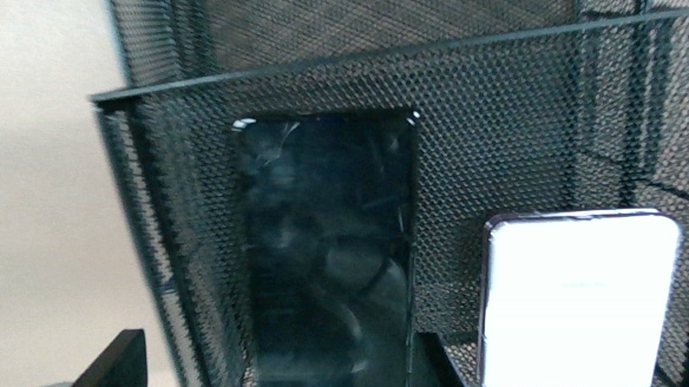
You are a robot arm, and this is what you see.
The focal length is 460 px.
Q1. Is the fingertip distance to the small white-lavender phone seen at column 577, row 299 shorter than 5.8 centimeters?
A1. no

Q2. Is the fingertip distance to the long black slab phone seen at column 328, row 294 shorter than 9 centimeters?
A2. yes

